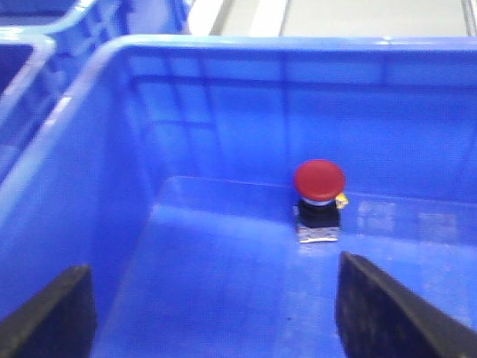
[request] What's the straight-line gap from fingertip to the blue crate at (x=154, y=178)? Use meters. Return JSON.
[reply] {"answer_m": 0.308}
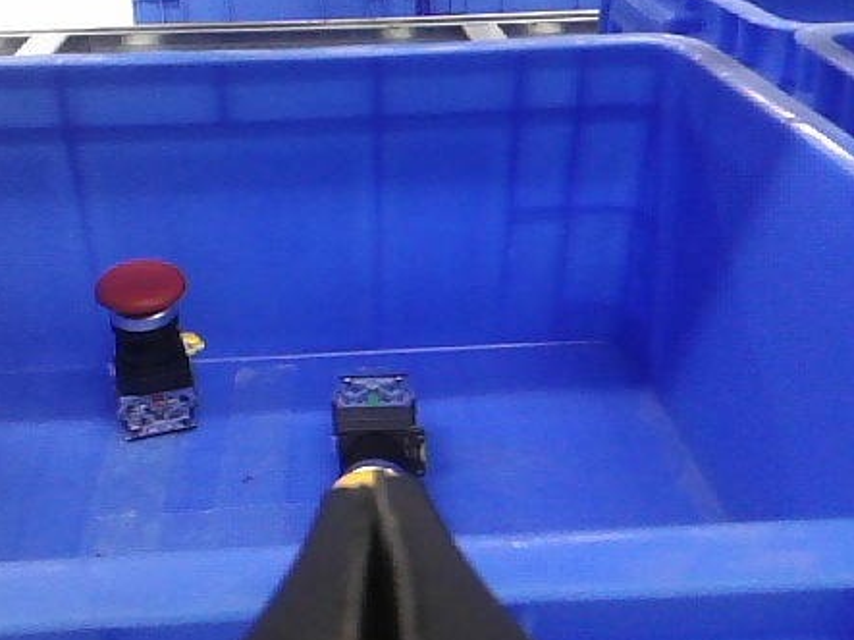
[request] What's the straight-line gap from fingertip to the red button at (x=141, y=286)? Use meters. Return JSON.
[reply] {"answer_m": 0.296}
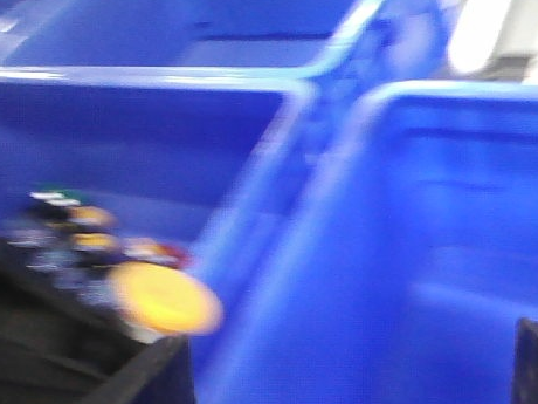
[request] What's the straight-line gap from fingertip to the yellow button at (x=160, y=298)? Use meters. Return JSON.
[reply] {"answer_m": 0.124}
